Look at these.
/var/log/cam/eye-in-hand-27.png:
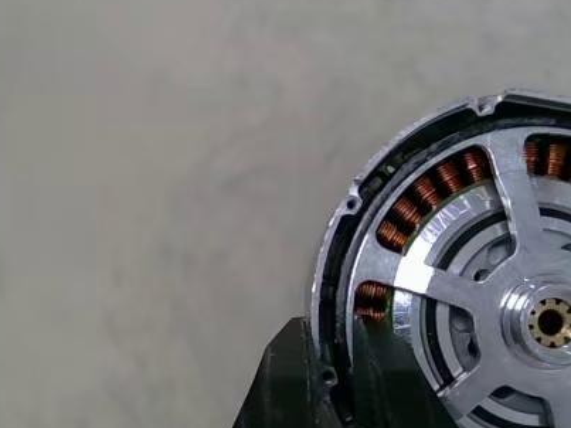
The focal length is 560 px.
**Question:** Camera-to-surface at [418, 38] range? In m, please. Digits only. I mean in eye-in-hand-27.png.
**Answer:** 0.136

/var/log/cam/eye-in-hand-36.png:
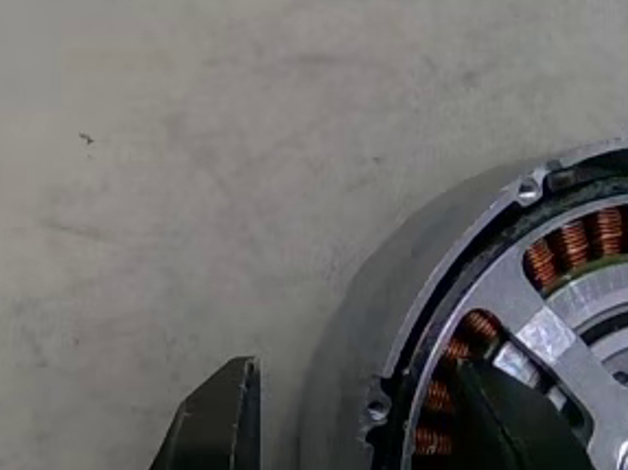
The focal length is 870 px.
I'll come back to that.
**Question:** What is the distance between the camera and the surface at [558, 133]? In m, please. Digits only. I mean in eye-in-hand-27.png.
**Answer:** 0.105

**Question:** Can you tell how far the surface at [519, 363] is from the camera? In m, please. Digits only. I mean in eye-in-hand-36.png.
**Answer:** 0.104

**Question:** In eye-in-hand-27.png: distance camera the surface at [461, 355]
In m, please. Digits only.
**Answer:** 0.098

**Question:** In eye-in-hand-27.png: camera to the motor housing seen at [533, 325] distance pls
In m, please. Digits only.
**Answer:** 0.095

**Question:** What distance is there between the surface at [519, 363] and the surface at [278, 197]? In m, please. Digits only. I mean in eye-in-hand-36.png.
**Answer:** 0.037

